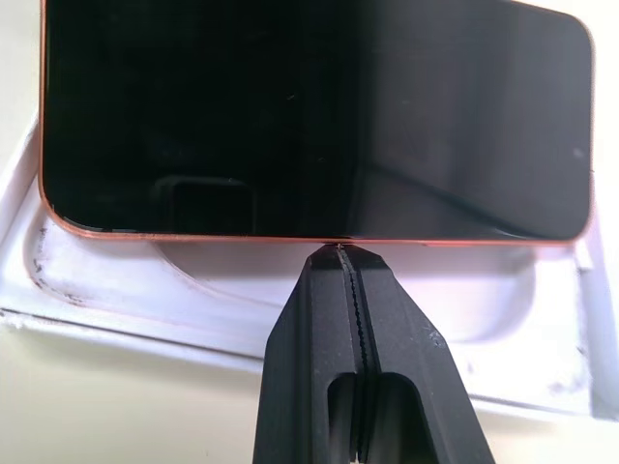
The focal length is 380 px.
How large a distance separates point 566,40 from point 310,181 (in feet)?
0.304

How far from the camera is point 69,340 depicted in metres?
0.091

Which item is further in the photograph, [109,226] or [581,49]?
[581,49]

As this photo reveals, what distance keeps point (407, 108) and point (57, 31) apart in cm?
8.7

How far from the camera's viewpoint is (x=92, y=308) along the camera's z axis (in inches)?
3.56

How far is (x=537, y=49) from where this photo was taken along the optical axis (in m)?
0.112

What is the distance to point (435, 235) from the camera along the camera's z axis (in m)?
0.101

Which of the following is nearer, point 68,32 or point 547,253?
point 68,32

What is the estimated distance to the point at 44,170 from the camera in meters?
0.085

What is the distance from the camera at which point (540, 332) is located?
11.7cm

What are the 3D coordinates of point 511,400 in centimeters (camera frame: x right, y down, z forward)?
(5.8, 4.8, 10.7)

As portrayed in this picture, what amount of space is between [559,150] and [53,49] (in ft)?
0.450

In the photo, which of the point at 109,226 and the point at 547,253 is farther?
the point at 547,253

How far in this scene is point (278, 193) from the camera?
0.093 metres

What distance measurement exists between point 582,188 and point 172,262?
120 mm

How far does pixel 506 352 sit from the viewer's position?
0.112 m

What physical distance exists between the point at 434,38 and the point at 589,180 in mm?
64

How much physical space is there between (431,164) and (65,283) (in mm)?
98

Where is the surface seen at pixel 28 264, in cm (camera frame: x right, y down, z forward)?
(-6.9, 0.8, 9.4)

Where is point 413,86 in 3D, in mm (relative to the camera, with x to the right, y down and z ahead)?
(29, -39, 102)

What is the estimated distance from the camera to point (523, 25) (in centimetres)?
11.1
